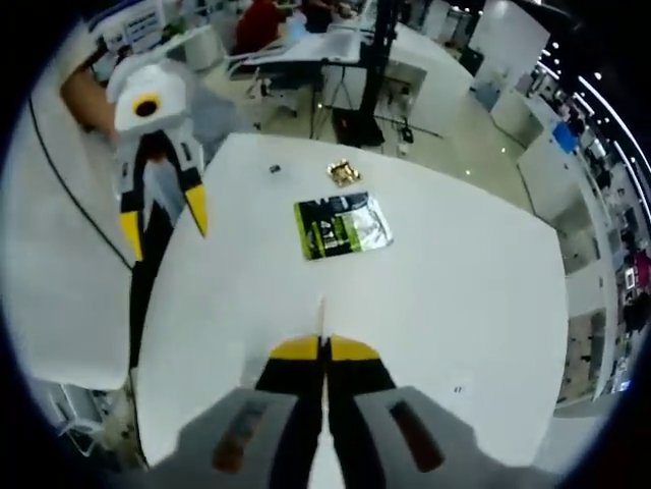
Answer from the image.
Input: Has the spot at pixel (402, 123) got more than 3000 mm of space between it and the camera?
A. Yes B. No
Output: B
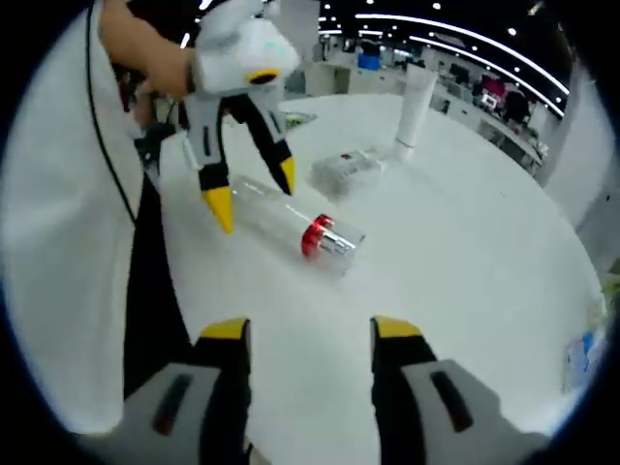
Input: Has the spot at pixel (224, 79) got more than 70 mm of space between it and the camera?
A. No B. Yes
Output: B
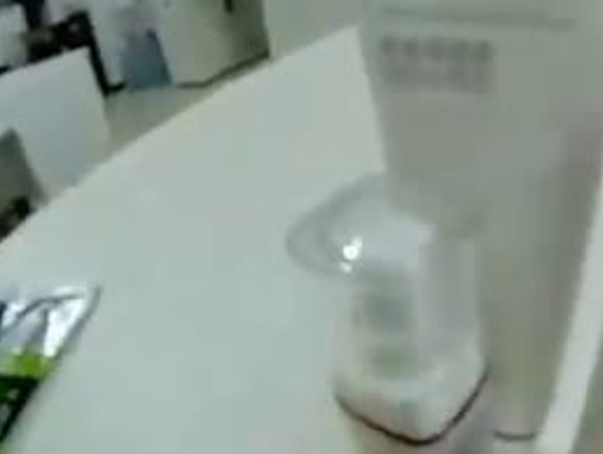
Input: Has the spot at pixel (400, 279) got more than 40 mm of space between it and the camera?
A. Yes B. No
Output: A
